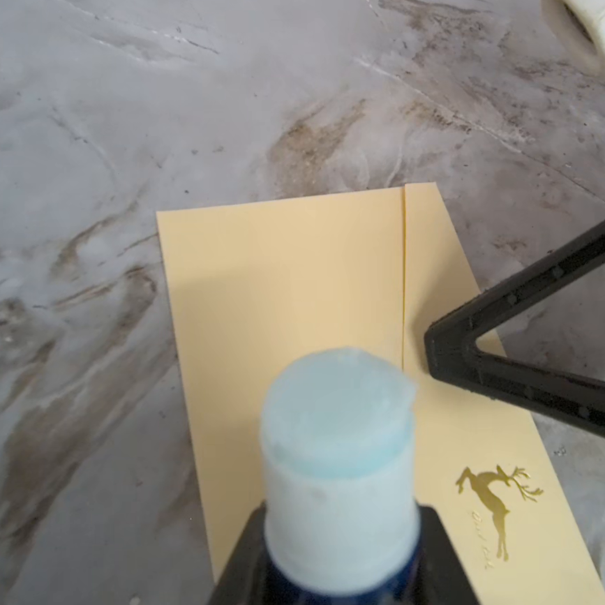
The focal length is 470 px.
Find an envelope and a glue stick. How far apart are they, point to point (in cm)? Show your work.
Envelope: at (292, 278), depth ≈ 15.9 cm
Glue stick: at (339, 423), depth ≈ 6.3 cm
Gap in the image plane ≈ 2.5 cm
Depth gap = 15.9 - 6.3 = 9.6 cm
Straight-line distance = √(gap in the image plane² + depth gap²) = √(2.5² + 9.6²) = 9.9 cm
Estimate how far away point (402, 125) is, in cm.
20.7
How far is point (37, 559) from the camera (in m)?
0.111
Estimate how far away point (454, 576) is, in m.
0.073
